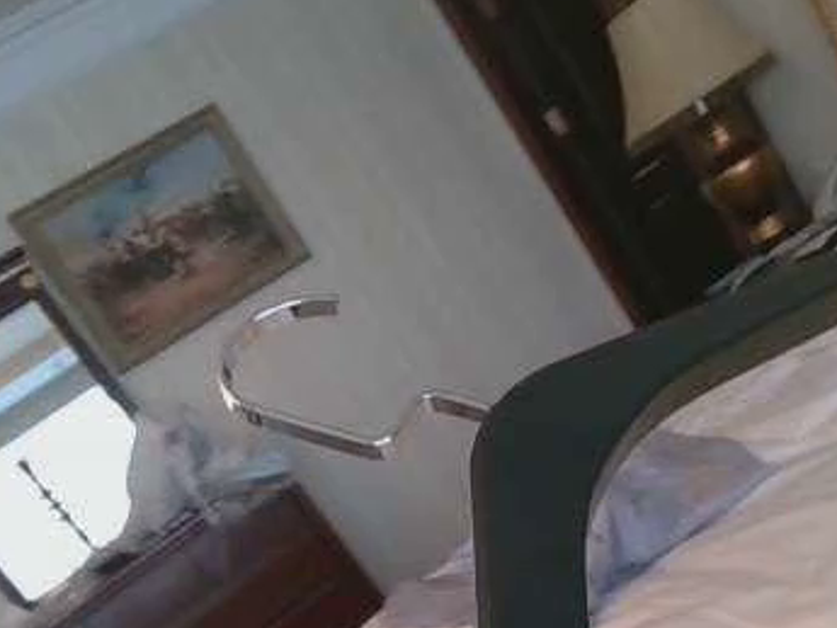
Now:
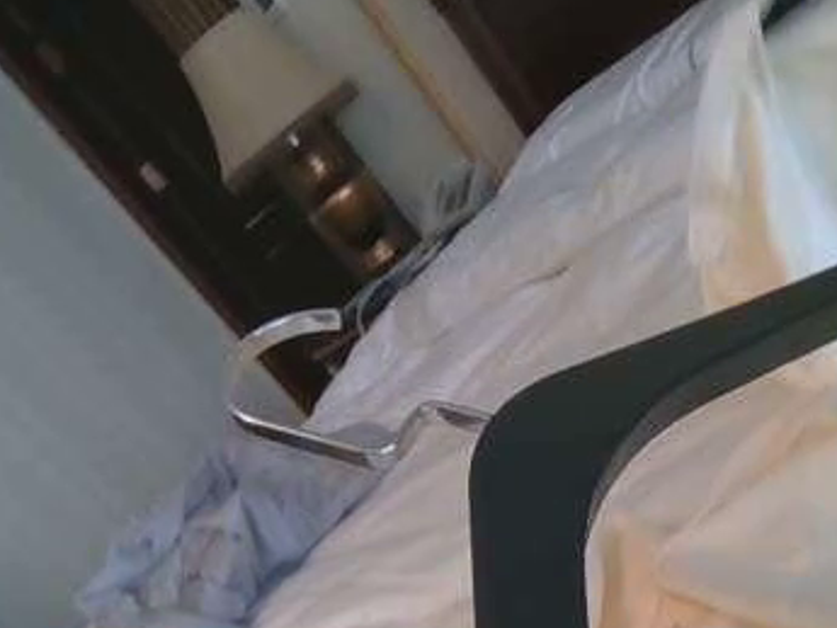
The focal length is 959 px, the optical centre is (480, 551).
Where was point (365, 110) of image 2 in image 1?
[780, 82]
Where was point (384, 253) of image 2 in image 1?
[771, 229]
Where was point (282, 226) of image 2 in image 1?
[672, 175]
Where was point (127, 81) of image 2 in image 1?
[551, 28]
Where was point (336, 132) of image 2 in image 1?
[745, 102]
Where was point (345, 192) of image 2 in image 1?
[744, 165]
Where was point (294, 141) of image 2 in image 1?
[702, 110]
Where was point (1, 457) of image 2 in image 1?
[383, 371]
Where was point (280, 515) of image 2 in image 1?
[637, 520]
